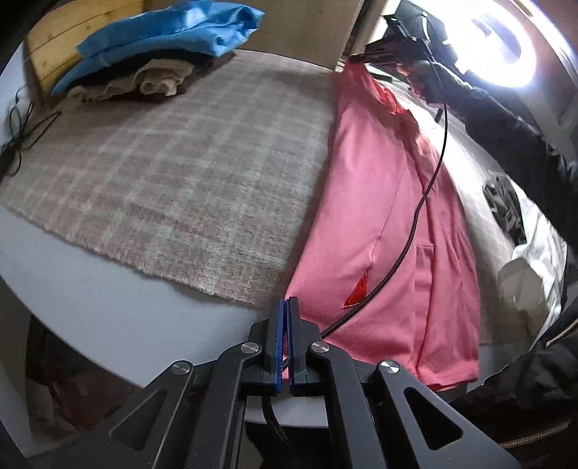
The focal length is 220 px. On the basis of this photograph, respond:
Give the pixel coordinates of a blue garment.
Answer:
(169, 32)

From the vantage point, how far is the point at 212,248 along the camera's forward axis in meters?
0.171

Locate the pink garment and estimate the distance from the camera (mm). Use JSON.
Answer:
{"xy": [382, 231], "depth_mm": 196}

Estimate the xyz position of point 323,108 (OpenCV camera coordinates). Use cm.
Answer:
(5.7, -21.3, 30.4)

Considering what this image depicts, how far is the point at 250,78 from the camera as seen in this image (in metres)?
0.313

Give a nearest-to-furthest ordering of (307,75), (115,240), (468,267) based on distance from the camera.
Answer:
(115,240) → (468,267) → (307,75)

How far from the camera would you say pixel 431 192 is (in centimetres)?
25.5

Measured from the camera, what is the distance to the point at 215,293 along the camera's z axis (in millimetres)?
156

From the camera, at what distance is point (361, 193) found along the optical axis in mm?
211

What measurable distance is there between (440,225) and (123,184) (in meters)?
0.364

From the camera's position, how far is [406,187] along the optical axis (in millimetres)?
242

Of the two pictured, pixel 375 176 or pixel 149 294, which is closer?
pixel 149 294

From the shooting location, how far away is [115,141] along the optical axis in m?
0.197

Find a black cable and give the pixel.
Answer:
(415,221)

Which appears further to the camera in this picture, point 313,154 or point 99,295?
point 313,154

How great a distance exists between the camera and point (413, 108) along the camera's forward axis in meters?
0.447

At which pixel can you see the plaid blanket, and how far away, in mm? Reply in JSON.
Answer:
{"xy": [180, 173], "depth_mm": 195}

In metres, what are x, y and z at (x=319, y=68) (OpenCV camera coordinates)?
(0.078, -0.423, 0.412)

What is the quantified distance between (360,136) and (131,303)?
1.052 ft

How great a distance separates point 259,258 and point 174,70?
30.3cm

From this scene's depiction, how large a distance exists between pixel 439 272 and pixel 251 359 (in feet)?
0.714
